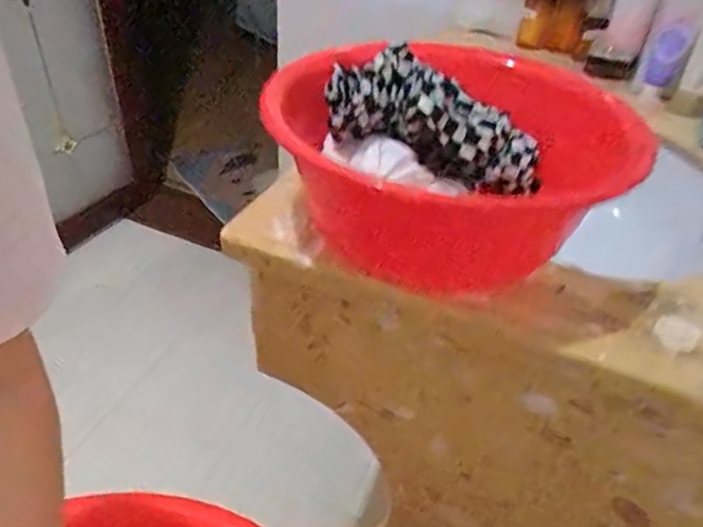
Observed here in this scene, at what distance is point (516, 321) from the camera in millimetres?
440

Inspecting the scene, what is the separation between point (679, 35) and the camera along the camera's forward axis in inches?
28.33

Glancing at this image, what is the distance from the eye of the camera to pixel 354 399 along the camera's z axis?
24.14 inches

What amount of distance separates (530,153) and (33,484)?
49.7 cm

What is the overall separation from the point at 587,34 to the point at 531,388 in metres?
0.68

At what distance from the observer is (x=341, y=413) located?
2.089 ft

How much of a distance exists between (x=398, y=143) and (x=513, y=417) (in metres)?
0.28

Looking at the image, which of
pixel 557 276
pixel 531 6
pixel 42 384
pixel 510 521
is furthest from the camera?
pixel 531 6

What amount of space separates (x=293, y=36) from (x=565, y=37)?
63.1cm

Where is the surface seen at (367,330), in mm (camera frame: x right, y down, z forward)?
(15, 64, 535)

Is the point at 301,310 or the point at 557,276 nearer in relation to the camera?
the point at 557,276

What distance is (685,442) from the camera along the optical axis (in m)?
0.45

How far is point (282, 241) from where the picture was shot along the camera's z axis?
513 millimetres

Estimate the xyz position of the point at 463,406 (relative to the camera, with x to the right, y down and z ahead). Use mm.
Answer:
(109, 139, 545)

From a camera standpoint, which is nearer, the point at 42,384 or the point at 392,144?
the point at 42,384

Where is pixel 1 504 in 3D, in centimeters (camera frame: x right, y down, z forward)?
(-21.9, 15.1, 34.1)

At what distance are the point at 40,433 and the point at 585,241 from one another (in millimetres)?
715

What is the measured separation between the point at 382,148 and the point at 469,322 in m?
0.18

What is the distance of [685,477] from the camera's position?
1.564ft

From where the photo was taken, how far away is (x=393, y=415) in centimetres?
60.4

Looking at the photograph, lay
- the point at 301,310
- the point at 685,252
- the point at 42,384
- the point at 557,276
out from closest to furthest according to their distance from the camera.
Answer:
the point at 42,384, the point at 557,276, the point at 301,310, the point at 685,252

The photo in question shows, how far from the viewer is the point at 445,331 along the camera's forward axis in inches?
19.07

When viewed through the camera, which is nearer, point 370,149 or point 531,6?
point 370,149
